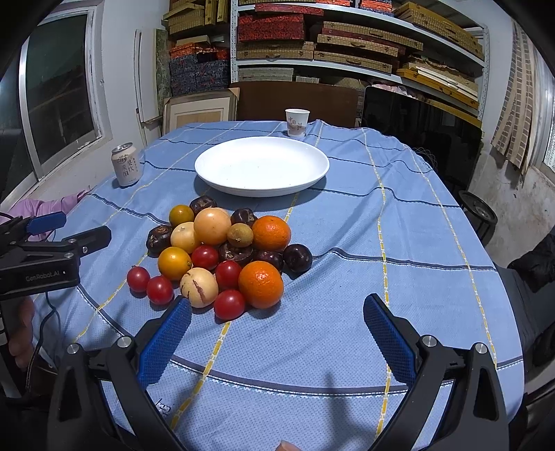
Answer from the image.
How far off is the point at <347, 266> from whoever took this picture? 24.4 centimetres
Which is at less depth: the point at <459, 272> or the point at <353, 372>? The point at <353, 372>
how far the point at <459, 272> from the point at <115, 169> 67.1 centimetres
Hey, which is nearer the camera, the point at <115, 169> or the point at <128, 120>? The point at <115, 169>
